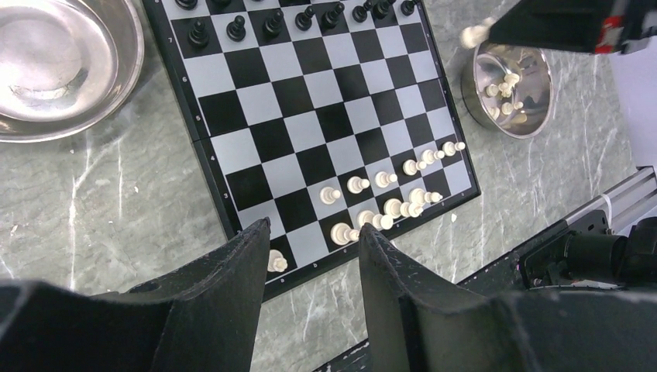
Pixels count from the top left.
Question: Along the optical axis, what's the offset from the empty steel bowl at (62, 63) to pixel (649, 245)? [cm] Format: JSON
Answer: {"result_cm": 11.9}

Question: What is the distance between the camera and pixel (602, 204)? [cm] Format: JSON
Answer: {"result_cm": 51.6}

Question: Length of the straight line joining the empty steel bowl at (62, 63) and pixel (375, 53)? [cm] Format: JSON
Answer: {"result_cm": 26.4}

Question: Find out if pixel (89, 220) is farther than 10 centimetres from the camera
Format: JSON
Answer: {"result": true}

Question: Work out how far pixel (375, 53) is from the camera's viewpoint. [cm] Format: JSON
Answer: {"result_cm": 33.8}

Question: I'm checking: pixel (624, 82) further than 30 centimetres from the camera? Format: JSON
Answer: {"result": true}

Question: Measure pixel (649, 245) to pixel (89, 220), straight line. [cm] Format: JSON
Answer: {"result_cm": 54.0}

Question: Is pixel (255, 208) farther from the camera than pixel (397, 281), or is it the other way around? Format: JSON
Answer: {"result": "pixel (255, 208)"}

